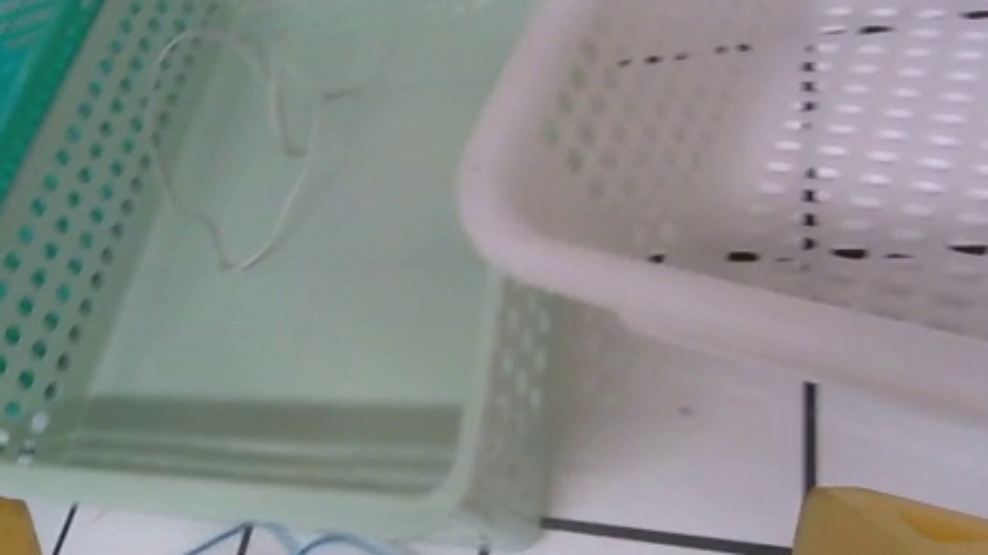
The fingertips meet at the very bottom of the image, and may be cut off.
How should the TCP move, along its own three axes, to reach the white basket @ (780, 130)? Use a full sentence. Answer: The gripper should go 14.1 cm right, 3.7 cm down and 23.2 cm forward.
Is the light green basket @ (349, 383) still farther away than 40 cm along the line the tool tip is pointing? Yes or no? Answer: no
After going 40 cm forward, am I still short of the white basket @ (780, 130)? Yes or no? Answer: no
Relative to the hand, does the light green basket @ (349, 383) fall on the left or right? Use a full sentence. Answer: Relative to the end effector, the light green basket @ (349, 383) falls on the left.
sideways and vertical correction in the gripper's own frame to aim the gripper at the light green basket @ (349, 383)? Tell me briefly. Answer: Shift 2.1 cm left and 14.0 cm down.
